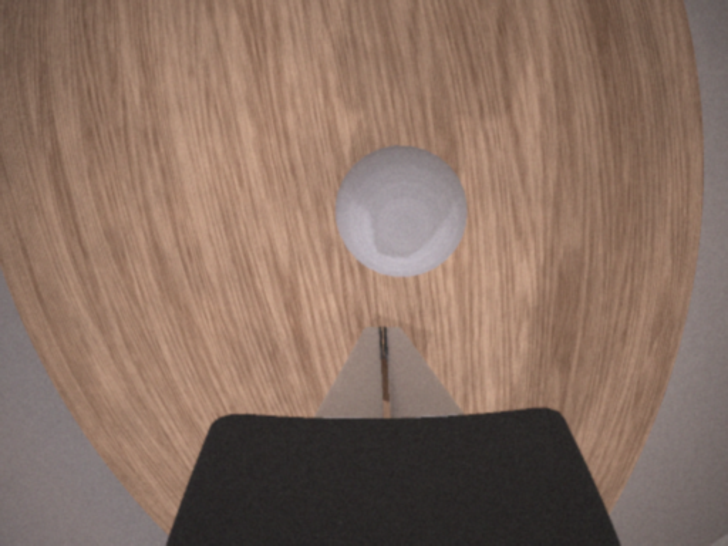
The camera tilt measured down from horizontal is 69°.
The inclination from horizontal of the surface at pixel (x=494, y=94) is 0°.
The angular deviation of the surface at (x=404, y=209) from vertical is 79°.
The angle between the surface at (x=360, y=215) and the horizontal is 37°.
